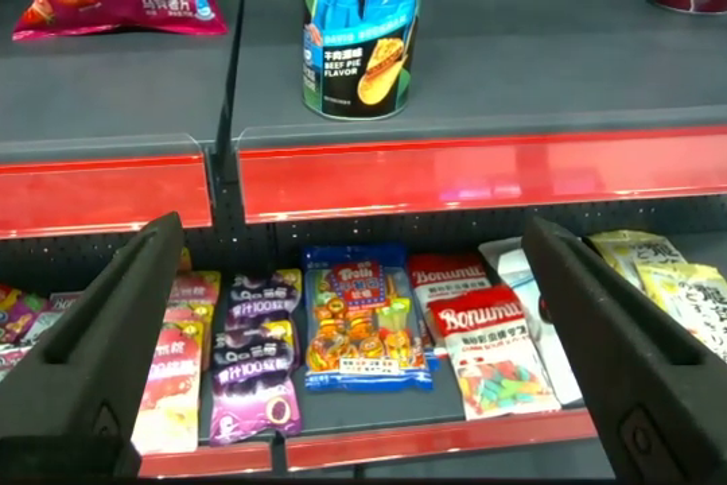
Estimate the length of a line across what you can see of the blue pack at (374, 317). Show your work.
True span ≈ 15.3 cm
Endpoints: (308, 319), (417, 317)
Apparent span = √((417 - 308)² + (319 - 317)²) = 109 px
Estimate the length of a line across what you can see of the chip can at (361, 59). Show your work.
True span ≈ 5.8 cm
Endpoints: (304, 59), (411, 59)
Apparent span = 411 - 304 = 107 px
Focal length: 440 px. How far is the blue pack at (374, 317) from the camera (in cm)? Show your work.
Depth = focal length × true span / apparent span = 440 × 15.3 / 109 = 61.8 cm
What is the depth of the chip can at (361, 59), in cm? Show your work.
Depth = focal length × true span / apparent span = 440 × 5.8 / 107 = 23.9 cm
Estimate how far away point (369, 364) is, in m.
0.565
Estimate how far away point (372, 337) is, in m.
0.592
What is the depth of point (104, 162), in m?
0.235
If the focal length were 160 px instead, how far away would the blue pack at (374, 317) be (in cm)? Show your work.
Depth = focal length × true span / apparent span = 160 × 15.3 / 109 = 22.5 cm
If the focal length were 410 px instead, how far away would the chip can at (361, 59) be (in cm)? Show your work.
Depth = focal length × true span / apparent span = 410 × 5.8 / 107 = 22.2 cm
